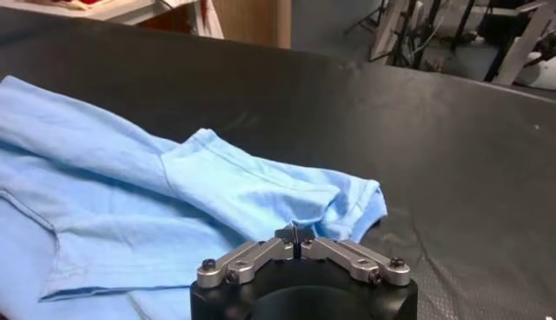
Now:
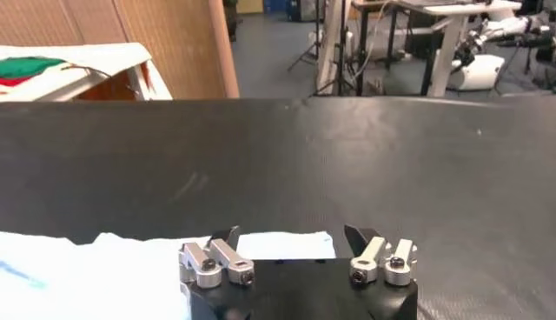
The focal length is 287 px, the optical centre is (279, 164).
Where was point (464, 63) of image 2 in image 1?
[544, 57]
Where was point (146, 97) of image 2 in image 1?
[201, 34]
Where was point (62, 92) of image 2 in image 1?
[129, 16]
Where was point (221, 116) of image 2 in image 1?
[276, 64]
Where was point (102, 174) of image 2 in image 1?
[162, 97]
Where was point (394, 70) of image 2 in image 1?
[460, 52]
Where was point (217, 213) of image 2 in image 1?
[261, 151]
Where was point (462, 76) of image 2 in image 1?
[537, 72]
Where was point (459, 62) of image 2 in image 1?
[538, 54]
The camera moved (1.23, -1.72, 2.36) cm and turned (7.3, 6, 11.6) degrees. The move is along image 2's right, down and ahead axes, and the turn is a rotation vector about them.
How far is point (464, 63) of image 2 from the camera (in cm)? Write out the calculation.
In image 1: (544, 57)
Lens distortion: small
Without the rotation = (544, 57) rotated by (-7.3, -6, -11.6) degrees = (464, 62)
Parallax in y = 62 - 63 = -1 px, too small to triangulate
Depth: about 154.4 cm
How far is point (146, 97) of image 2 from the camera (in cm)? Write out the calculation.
In image 1: (201, 34)
Lens distortion: small
Without the rotation = (201, 34) rotated by (-7.3, -6, -11.6) degrees = (151, 92)
Parallax in x = 151 - 146 = 5 px, too small to triangulate
Depth: about 116.6 cm
